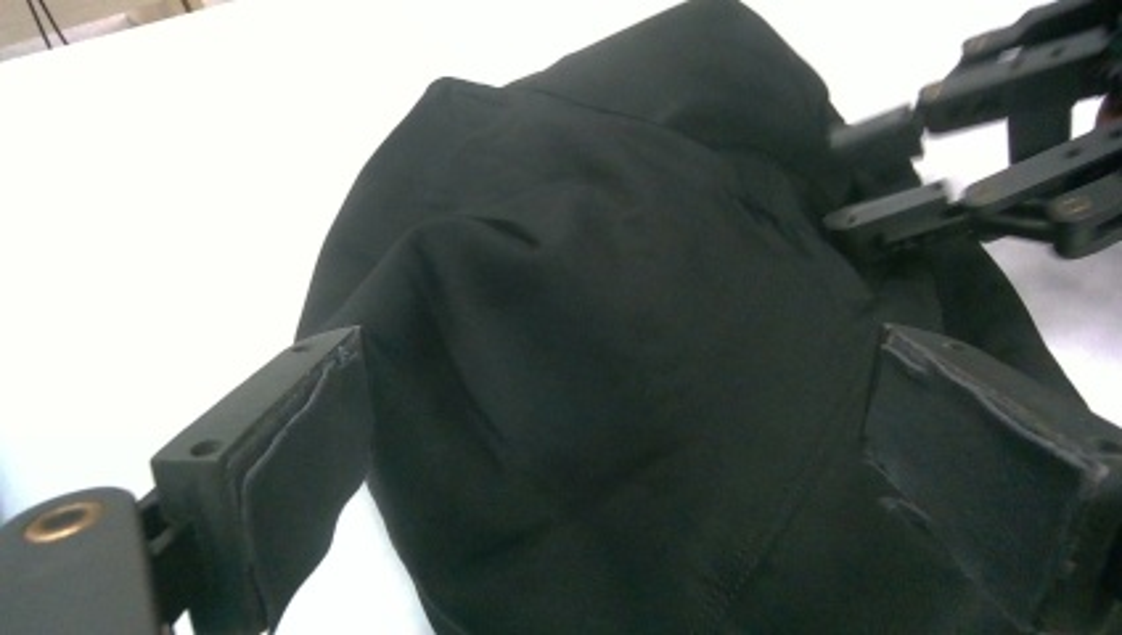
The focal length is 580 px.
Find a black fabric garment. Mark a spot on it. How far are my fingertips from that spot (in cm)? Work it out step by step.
Where the fingertips would meet: at (610, 355), depth ≈ 11.4 cm
Black fabric garment: at (596, 287), depth ≈ 18.0 cm
Ahead = object depth - fingertip depth = 18.0 - 11.4 = 6.6 cm
Right of the fingertips ≈ 0.1 cm
Down from the fingertips ≈ -1.7 cm
Straight-line distance = √(ahead² + right² + down²) = √(6.6² + 0.1² + (-1.7)²) = 6.8 cm
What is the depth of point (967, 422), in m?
0.071
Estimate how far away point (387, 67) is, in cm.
28.4
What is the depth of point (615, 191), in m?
0.201
